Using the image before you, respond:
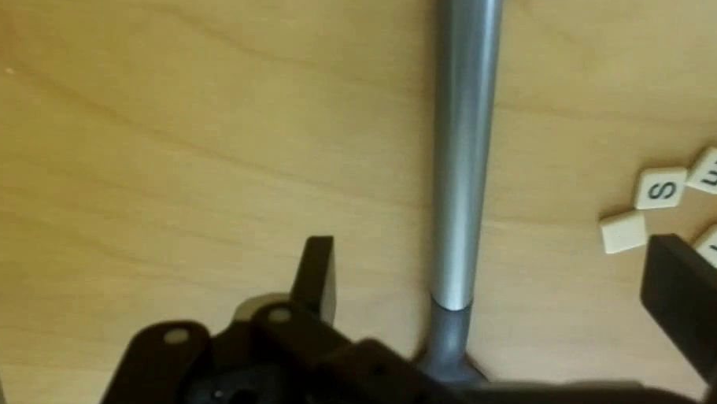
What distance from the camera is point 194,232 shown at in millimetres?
260

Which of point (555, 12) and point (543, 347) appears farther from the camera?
point (543, 347)

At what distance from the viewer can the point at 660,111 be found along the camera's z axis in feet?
0.743

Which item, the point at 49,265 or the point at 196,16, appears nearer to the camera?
the point at 196,16

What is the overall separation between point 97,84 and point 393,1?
0.113 metres

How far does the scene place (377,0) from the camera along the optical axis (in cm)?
20.0

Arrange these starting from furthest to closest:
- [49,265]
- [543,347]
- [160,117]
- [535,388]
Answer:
[543,347] > [49,265] > [160,117] > [535,388]

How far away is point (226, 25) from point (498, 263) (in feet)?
0.530

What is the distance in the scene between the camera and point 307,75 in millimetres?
217

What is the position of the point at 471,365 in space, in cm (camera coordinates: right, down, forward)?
(6.2, 8.9, 31.5)

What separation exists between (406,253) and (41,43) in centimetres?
16.9

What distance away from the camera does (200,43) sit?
0.208 metres

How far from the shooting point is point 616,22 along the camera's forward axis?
20.5cm

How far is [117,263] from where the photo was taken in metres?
0.270

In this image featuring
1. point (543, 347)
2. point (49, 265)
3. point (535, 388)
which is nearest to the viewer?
point (535, 388)

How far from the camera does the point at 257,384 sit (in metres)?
0.116

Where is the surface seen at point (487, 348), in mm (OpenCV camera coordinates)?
(69, 79, 310)

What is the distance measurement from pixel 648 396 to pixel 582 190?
0.551 feet

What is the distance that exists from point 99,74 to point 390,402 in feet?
0.591

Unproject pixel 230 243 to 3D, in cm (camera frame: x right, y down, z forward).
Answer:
(-5.8, 1.9, 26.4)

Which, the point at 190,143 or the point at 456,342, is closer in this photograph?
the point at 190,143

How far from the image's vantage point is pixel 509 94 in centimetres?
22.2
